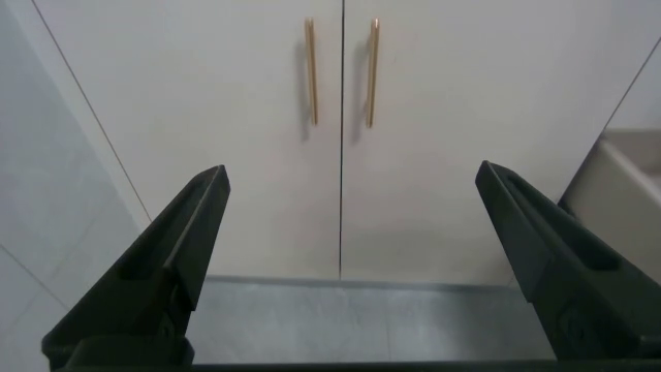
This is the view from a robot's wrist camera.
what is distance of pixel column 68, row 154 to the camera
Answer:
About 0.520 m.
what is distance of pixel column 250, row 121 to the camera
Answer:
About 0.508 m.
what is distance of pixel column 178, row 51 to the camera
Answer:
About 0.440 m.
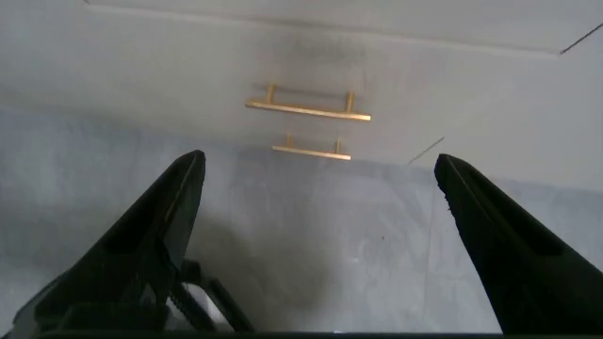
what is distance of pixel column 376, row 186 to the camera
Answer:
About 0.769 m.
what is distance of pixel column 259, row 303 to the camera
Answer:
About 0.773 m.
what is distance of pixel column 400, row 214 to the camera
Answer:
About 0.765 m.
